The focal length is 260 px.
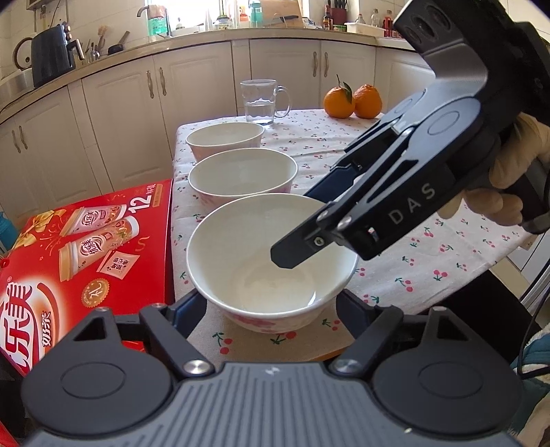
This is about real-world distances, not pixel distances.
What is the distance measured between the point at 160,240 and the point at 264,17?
1615mm

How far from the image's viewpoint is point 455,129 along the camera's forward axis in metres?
0.070

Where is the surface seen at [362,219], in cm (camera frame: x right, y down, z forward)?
(3.3, -0.4, 9.1)

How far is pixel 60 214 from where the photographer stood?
1.119 ft

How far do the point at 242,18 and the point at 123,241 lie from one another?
5.262 feet

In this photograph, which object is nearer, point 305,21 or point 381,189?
point 381,189

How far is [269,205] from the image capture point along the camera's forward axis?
0.196 m

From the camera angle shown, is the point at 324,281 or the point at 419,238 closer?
the point at 324,281

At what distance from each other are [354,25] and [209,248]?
1553 millimetres

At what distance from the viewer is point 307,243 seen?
13.0cm

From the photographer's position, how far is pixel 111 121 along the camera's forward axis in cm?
98.1

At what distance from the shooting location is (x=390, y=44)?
968mm

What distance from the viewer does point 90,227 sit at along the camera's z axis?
0.314 meters

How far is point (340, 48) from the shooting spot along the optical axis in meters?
1.093

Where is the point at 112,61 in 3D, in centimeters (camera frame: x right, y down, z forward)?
(-71.0, -75.3, 77.8)

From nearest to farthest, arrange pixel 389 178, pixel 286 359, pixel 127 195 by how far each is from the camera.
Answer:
1. pixel 389 178
2. pixel 286 359
3. pixel 127 195

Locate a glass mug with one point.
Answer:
(261, 101)

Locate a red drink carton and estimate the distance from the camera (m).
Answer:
[86,248], 0.281 m

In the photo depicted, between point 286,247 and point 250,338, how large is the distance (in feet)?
0.247
